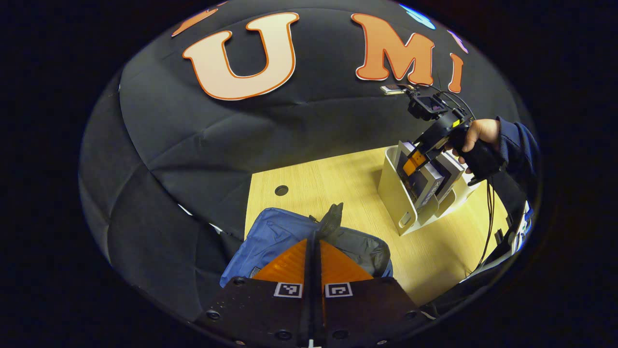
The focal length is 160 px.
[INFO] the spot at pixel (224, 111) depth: 38.9 centimeters
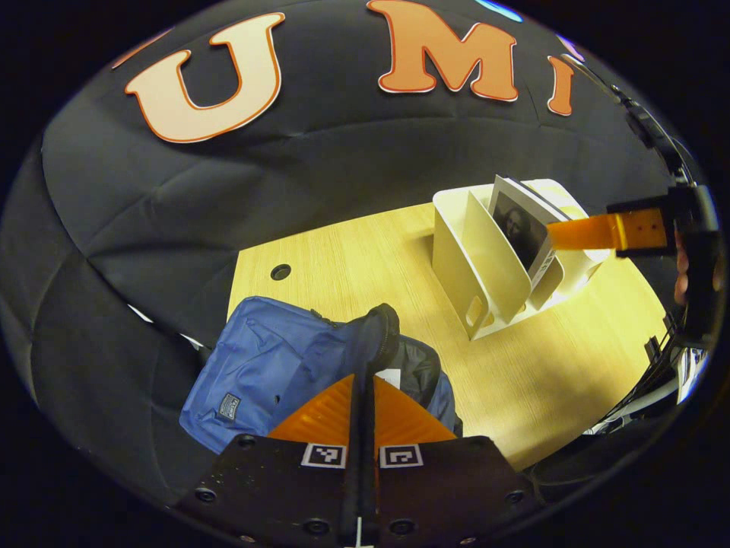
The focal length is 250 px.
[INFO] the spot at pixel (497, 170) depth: 58.6 centimeters
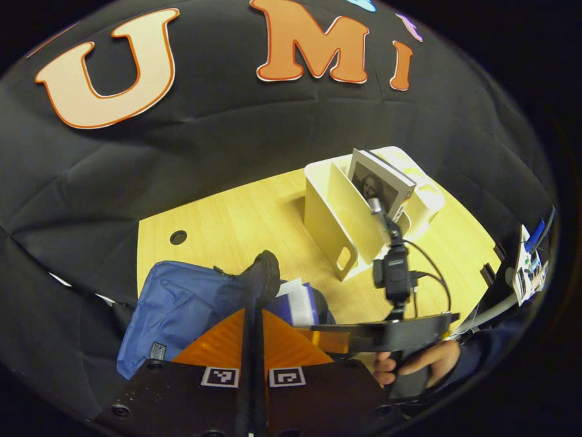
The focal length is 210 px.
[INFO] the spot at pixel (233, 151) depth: 53.3 centimeters
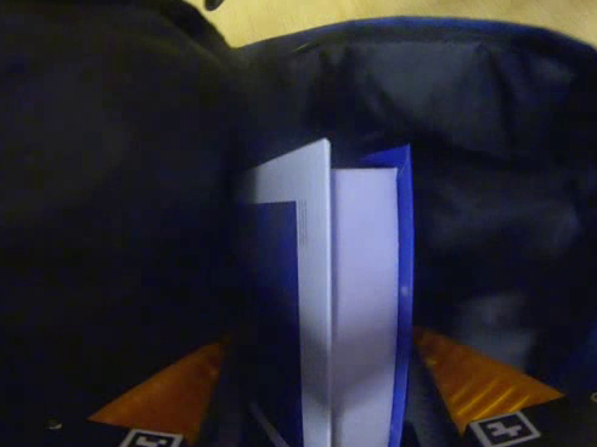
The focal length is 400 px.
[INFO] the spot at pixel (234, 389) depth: 11.1 centimeters
